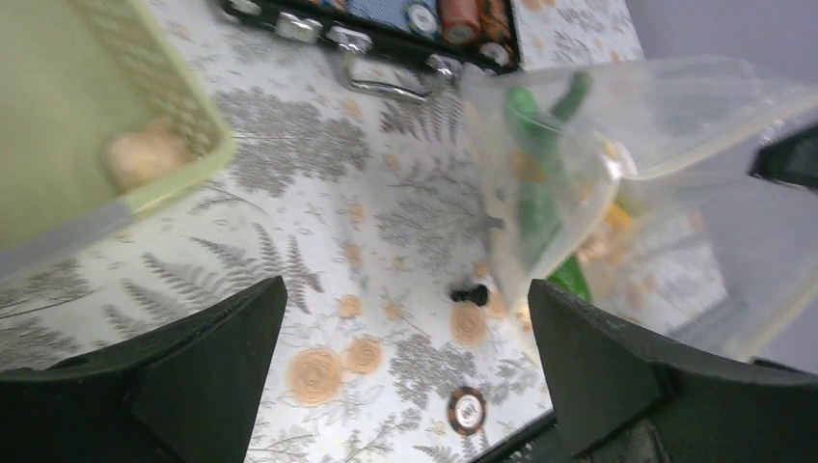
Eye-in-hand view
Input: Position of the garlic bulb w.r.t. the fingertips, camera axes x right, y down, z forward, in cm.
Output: [-14.8, -6.6, 8.6]
